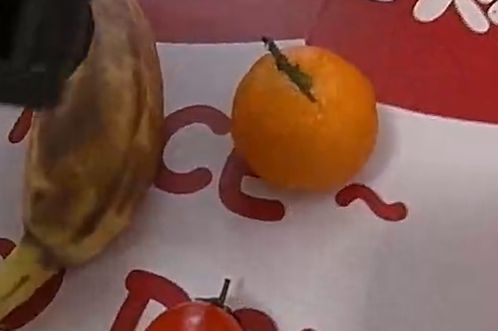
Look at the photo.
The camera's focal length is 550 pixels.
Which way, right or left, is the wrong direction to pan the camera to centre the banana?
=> Right.
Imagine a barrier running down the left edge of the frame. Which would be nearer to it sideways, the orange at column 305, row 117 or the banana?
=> The banana.
